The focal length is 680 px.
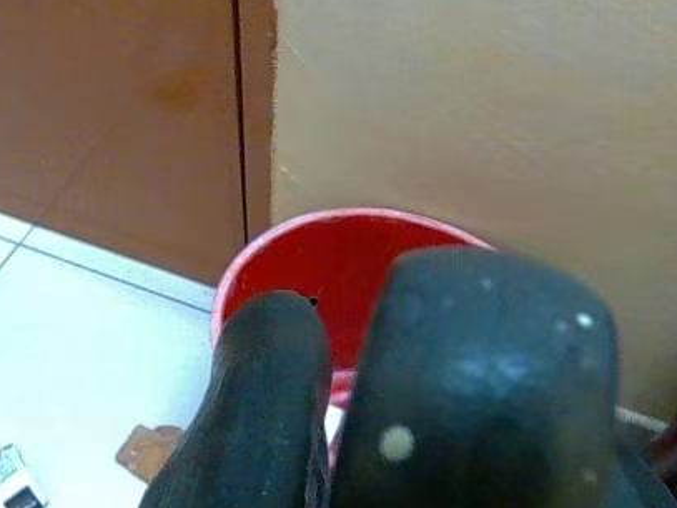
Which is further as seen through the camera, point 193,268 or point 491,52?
point 193,268

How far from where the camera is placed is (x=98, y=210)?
2.657 ft

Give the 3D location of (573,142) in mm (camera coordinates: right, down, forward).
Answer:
(174, -82, 509)

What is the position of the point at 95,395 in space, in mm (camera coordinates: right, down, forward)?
(-291, 170, 795)

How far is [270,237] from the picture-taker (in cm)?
56.4

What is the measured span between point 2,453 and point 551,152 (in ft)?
2.139

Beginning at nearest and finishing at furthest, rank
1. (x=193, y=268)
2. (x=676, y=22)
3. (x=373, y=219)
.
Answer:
(x=676, y=22) → (x=373, y=219) → (x=193, y=268)

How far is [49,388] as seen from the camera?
796 millimetres

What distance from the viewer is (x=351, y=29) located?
51.7cm

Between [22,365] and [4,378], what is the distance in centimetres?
2.6

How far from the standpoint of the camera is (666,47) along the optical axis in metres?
0.435

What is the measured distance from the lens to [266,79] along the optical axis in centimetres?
58.1

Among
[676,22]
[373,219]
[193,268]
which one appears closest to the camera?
[676,22]

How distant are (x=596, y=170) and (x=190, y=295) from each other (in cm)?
52.4

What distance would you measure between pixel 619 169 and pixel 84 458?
61.9cm

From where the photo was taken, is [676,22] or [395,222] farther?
[395,222]

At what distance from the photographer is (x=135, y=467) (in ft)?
2.375

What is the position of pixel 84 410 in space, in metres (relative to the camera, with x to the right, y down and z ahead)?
(-0.300, 0.184, 0.780)

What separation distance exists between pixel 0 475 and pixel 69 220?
0.312 metres

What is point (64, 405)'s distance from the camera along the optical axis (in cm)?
78.2

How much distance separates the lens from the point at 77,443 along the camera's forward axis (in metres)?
0.751

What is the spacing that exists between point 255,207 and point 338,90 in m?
0.190
